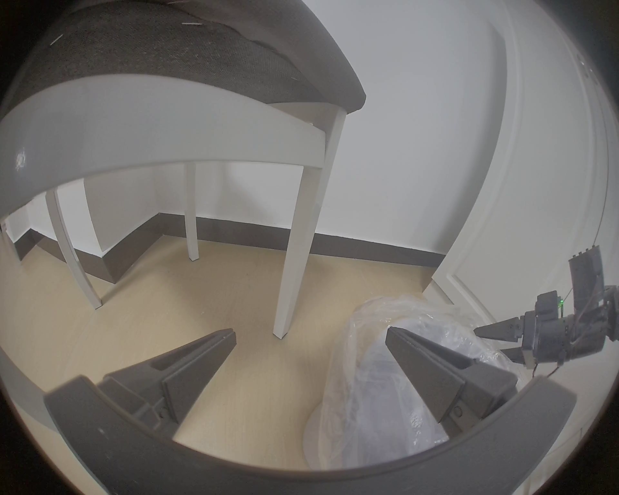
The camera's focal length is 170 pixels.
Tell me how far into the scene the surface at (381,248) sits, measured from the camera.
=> That's 0.694 m.
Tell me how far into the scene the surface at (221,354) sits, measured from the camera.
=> That's 0.077 m.
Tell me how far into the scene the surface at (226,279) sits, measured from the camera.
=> That's 0.439 m.
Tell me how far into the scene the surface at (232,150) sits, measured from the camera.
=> That's 0.083 m.
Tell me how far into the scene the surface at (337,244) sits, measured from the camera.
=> That's 0.653 m.
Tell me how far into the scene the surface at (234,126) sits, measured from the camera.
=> That's 0.075 m.
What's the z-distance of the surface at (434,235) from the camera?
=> 0.700 m.
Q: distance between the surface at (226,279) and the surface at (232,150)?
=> Roughly 0.431 m in a straight line.
